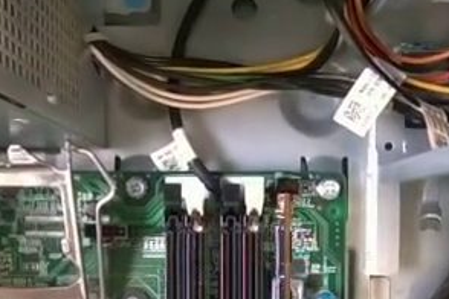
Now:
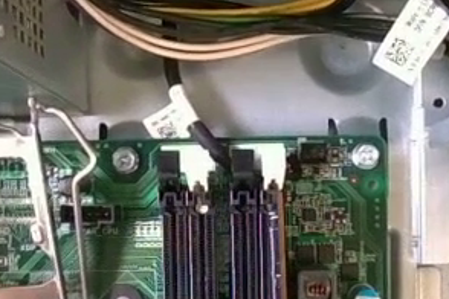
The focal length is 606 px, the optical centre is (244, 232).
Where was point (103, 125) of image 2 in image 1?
[117, 158]
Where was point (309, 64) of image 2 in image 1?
[285, 110]
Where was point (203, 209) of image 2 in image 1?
[199, 229]
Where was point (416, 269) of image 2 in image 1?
[369, 278]
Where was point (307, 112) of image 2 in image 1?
[283, 150]
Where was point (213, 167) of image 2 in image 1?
[207, 195]
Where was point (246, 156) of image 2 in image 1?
[234, 189]
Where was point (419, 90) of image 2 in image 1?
[373, 135]
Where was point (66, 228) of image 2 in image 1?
[87, 241]
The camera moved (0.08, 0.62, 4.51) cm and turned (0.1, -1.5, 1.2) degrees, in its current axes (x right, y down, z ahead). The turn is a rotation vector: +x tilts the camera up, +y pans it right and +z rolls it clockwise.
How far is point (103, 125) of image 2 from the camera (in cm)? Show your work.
Same point in image 1: (117, 158)
Lens distortion: small
With the camera's turn undone = (117, 158) rotated by (-0.1, 1.5, -1.2) degrees = (132, 162)
Parallax in y = 162 - 125 = 37 px
Pixels from centre = 162 - 232 = -70 px
Depth = (focal length · move down - pixels from centre · move ahead) / parallax = (606 · 0.62 - (-70) · 4.51) / 37 = (375.72 - (-315.7)) / 37 = 691.42 / 37 = 18.7 cm
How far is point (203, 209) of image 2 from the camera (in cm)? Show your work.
Same point in image 1: (199, 229)
Lens distortion: small
With the camera's turn undone = (199, 229) rotated by (-0.1, 1.5, -1.2) degrees = (215, 231)
Parallax in y = 231 - 209 = 22 px
Pixels from centre = 231 - 232 = -1 px
Depth = (focal length · move down - pixels from centre · move ahead) / parallax = (606 · 0.62 - (-1) · 4.51) / 22 = (375.72 - (-4.51)) / 22 = 380.23 / 22 = 17.3 cm
